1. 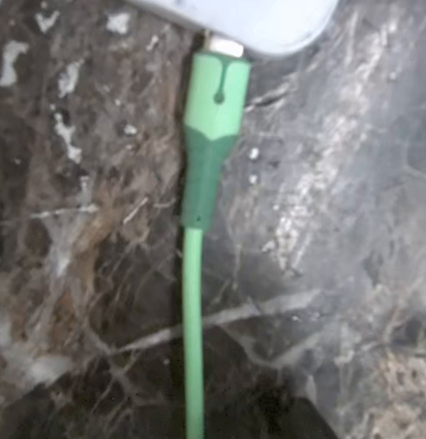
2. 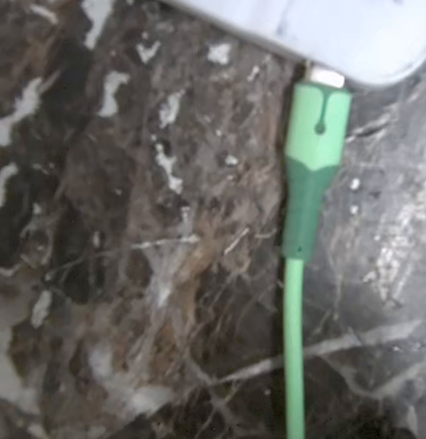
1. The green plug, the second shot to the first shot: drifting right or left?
left
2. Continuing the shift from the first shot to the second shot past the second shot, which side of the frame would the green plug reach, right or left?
right
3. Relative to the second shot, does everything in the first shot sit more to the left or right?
left
